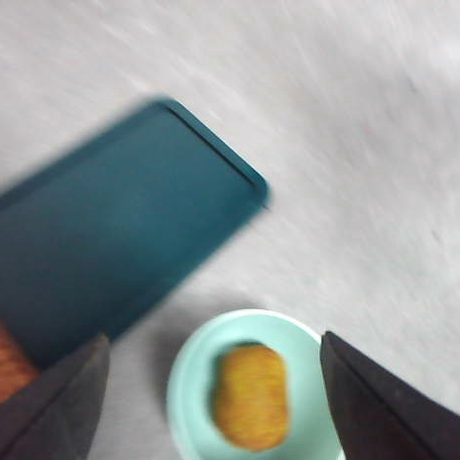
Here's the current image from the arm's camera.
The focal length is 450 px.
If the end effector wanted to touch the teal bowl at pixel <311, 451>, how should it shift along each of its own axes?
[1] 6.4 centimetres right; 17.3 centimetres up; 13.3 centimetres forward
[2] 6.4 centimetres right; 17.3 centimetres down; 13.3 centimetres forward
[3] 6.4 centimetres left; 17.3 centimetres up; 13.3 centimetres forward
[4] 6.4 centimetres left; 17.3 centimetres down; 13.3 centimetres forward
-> 2
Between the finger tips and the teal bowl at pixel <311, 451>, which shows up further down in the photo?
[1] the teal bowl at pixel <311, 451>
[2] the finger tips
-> 1
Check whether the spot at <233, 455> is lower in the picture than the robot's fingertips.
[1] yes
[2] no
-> 1
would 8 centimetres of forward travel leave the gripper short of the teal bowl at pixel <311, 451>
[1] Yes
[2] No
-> 1
